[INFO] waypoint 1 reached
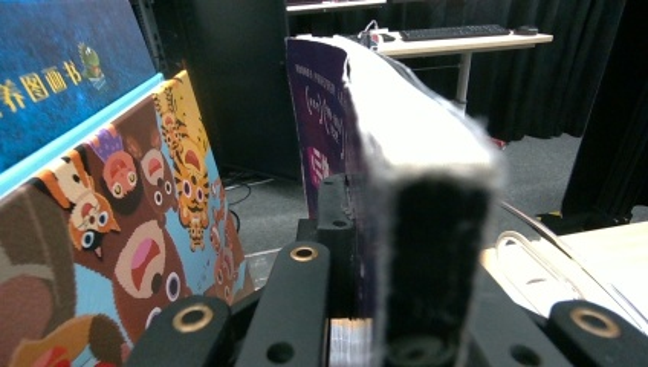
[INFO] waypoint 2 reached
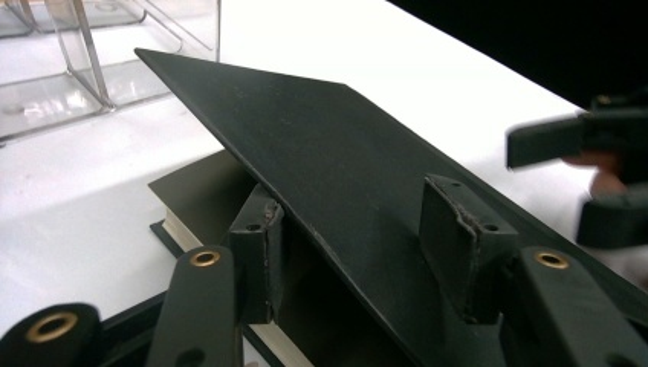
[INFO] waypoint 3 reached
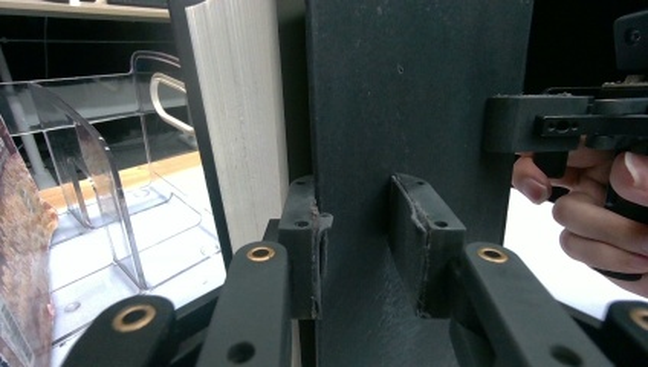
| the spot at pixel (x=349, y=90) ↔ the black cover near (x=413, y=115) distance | 3 cm. |
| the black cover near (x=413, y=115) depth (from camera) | 12 cm. |
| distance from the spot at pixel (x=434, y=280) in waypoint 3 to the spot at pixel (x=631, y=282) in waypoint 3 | 19 cm. |
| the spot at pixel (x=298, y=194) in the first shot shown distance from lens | 187 cm. |
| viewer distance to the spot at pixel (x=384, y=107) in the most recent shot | 10 cm. |
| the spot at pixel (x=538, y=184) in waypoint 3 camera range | 21 cm. |
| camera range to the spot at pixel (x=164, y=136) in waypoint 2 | 23 cm. |
